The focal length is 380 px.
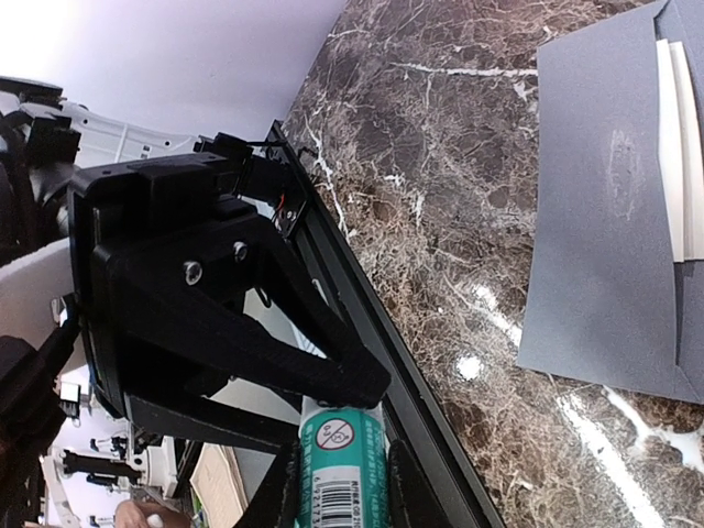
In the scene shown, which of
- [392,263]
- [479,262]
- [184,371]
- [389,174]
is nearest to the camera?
[184,371]

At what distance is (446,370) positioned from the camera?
0.798ft

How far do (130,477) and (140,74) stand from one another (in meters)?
0.884

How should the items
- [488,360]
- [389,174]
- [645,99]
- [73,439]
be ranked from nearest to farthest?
1. [645,99]
2. [488,360]
3. [389,174]
4. [73,439]

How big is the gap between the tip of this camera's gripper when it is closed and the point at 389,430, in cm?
19.9

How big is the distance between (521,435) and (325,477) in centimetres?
16.1

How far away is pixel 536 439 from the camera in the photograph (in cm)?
17.6

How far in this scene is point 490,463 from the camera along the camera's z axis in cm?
19.5

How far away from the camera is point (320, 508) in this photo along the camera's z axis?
0.063m

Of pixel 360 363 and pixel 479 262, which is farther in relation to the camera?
pixel 479 262

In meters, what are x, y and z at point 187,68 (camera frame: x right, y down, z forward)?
(-0.273, -0.347, 0.568)

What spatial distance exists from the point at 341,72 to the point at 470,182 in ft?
1.063

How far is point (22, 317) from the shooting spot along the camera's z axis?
3.31 inches

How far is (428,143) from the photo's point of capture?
30.5 centimetres

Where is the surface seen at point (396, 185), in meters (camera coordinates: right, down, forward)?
(0.049, -0.071, 0.332)

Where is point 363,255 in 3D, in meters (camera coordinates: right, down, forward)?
(0.020, -0.009, 0.352)

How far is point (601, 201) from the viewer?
0.162 meters

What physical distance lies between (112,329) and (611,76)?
0.861 feet

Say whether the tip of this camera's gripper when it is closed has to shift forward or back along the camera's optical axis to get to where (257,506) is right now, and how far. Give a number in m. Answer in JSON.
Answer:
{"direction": "back", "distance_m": 0.030}

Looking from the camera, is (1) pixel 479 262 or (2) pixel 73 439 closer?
(1) pixel 479 262

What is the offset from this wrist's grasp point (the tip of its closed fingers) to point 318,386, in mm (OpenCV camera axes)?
(-6, -21, 0)

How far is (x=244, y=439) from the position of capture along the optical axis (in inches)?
4.05

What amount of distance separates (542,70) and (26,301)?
0.300 m

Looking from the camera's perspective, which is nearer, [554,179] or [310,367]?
[310,367]

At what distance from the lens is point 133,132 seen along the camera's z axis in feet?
1.270

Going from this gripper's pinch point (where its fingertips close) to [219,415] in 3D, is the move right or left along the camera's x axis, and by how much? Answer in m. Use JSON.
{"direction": "left", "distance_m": 0.038}

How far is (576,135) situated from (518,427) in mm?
172
